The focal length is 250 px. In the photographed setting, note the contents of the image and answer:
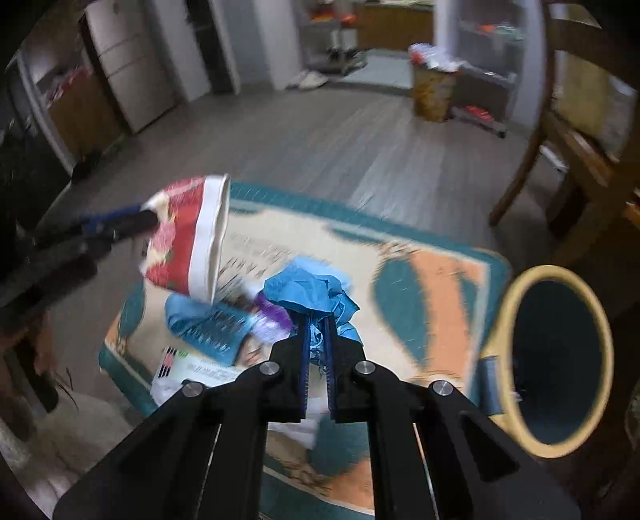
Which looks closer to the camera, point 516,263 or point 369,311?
point 369,311

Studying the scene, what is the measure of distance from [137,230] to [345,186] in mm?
683

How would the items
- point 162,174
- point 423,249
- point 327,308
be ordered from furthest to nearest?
1. point 162,174
2. point 423,249
3. point 327,308

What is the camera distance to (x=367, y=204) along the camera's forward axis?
69.4 cm

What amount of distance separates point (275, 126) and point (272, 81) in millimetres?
773

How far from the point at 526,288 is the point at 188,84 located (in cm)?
285.4

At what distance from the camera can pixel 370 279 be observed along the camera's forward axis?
0.980ft

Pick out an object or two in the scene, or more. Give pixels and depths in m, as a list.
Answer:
- paper bag [188,236]: 0.157 m
- mat [432,288]: 0.277 m
- purple bottle [272,316]: 0.270 m
- bin [516,288]: 0.224 m
- blue blister pack [208,324]: 0.279 m
- white box [200,368]: 0.238 m

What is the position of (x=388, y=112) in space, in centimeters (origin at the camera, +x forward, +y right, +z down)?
(106.9, 36.8, -78.0)

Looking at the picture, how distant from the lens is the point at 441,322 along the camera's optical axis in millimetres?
252

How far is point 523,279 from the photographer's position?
0.750 ft

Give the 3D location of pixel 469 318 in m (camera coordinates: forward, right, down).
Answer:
(0.246, 0.181, 0.067)

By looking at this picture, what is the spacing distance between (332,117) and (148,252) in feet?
3.869

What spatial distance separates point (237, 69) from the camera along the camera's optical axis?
4.727 ft

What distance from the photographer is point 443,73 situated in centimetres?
73.9

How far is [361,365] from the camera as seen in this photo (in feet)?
0.255

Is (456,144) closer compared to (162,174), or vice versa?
(456,144)

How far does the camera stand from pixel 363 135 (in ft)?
3.057
